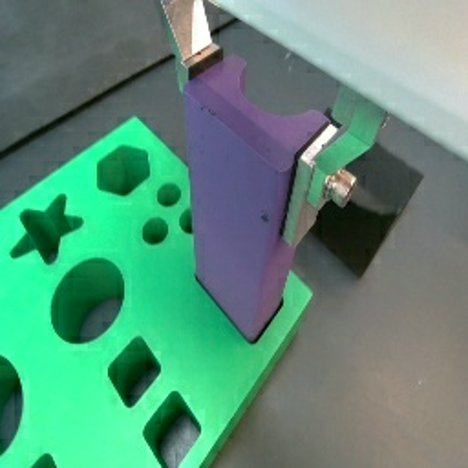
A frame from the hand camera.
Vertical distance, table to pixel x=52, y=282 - 4.8 cm.
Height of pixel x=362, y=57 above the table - 20.9 cm.
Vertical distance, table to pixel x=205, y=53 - 17.1 cm.
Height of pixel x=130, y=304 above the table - 4.8 cm.
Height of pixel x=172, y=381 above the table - 4.8 cm.
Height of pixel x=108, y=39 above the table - 4.0 cm.
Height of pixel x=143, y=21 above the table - 4.2 cm.
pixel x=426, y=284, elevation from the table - 0.0 cm.
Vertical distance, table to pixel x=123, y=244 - 4.8 cm.
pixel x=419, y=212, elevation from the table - 0.0 cm.
